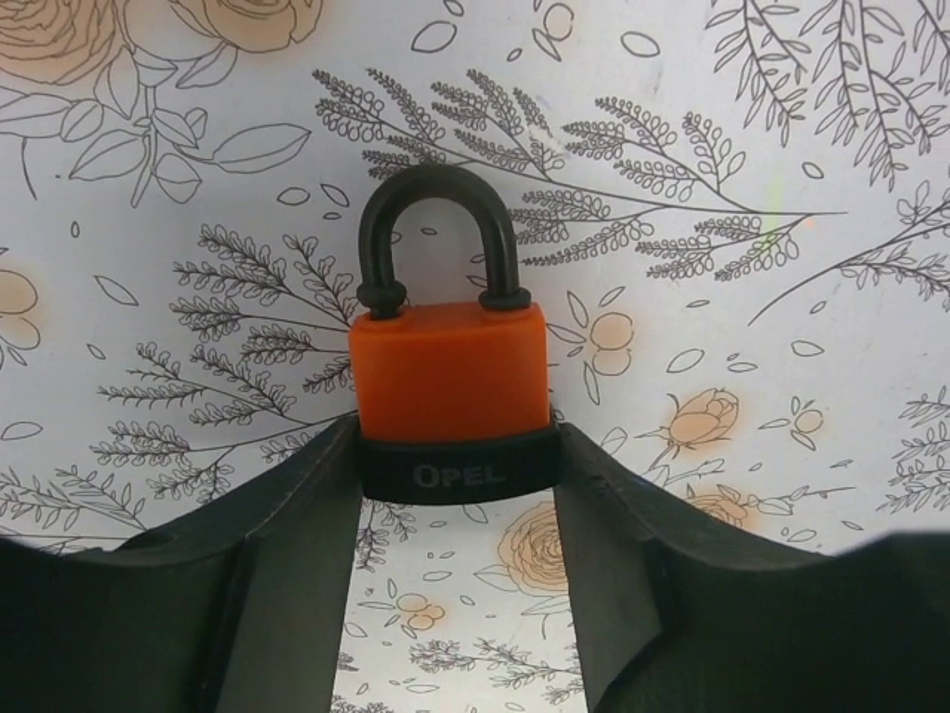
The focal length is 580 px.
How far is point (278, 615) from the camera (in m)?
0.083
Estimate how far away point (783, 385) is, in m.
0.150
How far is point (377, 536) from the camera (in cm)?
16.9
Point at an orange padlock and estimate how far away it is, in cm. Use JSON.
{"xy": [450, 378], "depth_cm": 12.3}
